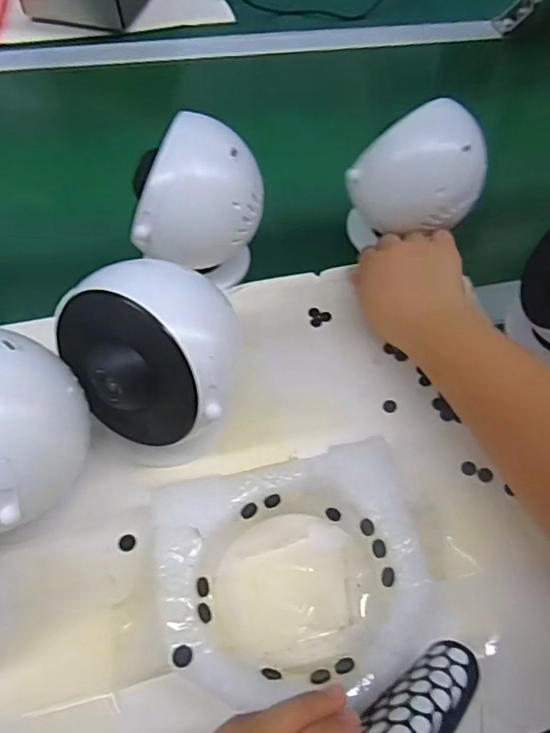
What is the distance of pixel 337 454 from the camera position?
34.2cm

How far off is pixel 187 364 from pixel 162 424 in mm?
48

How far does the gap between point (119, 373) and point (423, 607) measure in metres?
0.207

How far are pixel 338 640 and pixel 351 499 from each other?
0.079 m

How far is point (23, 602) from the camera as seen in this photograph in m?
0.318

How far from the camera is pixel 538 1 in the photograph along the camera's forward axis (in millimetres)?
711

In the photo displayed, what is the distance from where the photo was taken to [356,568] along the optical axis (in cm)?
33.1

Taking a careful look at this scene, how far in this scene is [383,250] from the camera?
1.392 ft

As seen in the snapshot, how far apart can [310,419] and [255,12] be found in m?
0.594

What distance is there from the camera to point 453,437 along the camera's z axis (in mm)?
385

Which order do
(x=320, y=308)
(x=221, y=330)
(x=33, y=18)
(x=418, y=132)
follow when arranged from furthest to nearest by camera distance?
(x=33, y=18) > (x=320, y=308) > (x=418, y=132) > (x=221, y=330)

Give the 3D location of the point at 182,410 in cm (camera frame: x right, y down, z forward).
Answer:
(-5.0, 2.6, 30.8)

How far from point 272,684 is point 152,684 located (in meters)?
0.072

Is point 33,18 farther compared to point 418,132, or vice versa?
point 33,18

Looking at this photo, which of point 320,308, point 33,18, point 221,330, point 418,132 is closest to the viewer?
point 221,330

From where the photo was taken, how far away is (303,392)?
1.351 feet

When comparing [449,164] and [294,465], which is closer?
[294,465]

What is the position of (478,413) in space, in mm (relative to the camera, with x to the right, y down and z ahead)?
(127, 31, 335)

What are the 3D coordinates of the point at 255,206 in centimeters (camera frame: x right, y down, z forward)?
(-1.2, -11.4, 40.8)

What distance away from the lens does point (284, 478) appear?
1.075 feet

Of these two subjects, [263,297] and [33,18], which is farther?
[33,18]

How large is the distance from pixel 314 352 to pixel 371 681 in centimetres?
23.6

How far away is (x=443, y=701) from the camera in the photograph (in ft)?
0.763
